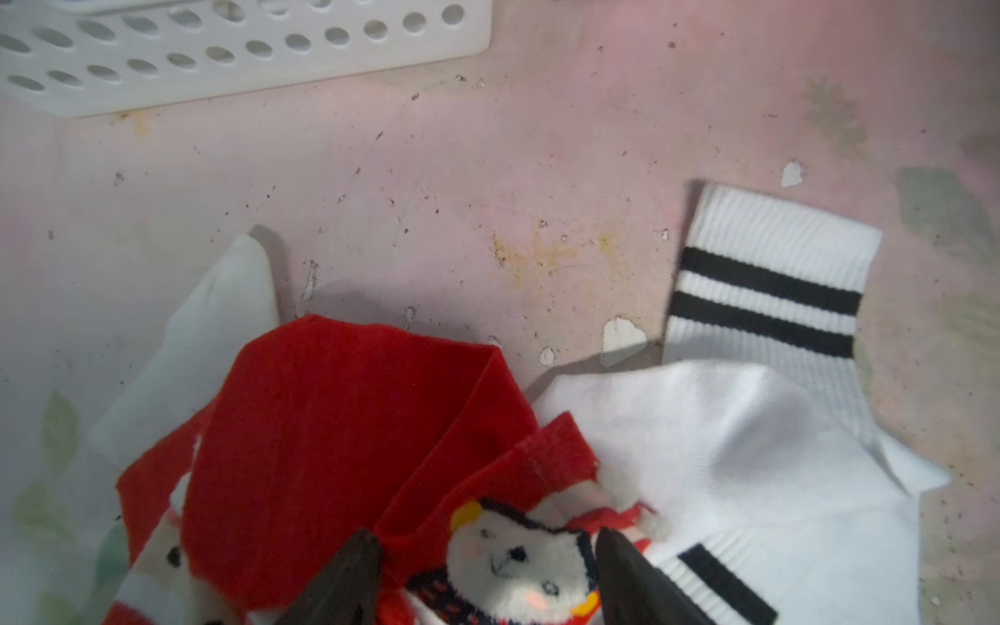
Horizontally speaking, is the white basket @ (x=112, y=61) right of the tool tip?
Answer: No
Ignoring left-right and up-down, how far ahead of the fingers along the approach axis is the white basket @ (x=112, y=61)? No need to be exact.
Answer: 9 cm
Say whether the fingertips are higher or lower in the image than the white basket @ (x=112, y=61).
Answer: Lower
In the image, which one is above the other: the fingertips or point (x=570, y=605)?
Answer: The fingertips
